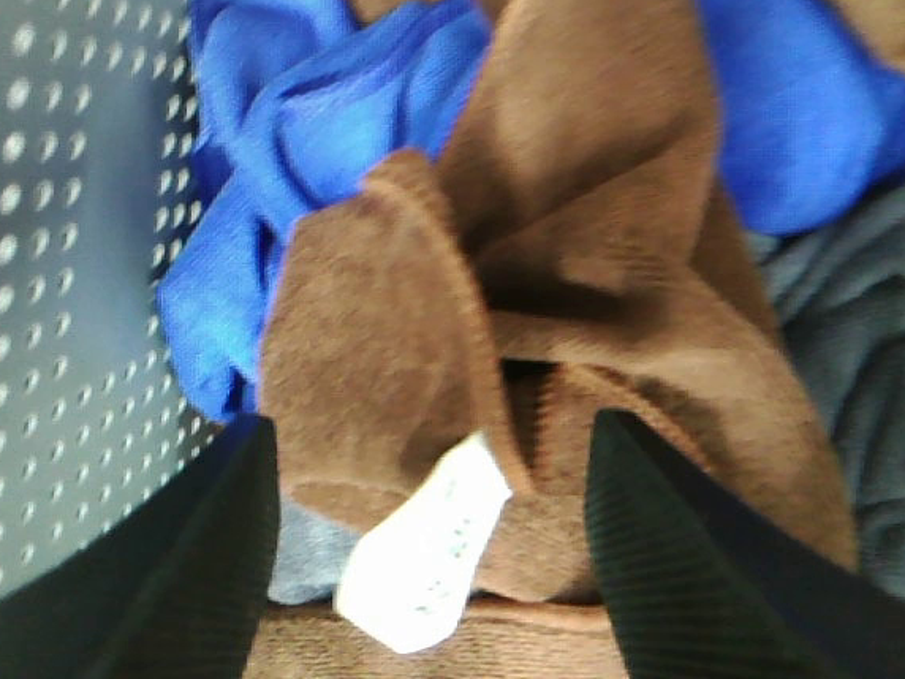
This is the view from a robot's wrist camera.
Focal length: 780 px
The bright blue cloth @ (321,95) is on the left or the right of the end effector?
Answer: For the bright blue cloth @ (321,95), it's left.
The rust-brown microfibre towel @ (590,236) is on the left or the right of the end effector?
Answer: For the rust-brown microfibre towel @ (590,236), it's right.
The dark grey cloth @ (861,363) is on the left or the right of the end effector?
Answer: For the dark grey cloth @ (861,363), it's right.
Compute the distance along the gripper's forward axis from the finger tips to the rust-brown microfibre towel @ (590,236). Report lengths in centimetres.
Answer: 4.0 cm more.
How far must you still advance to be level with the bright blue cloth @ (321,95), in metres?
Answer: 0.078 m.
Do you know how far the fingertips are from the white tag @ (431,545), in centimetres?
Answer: Around 1.4 cm, I'd say.
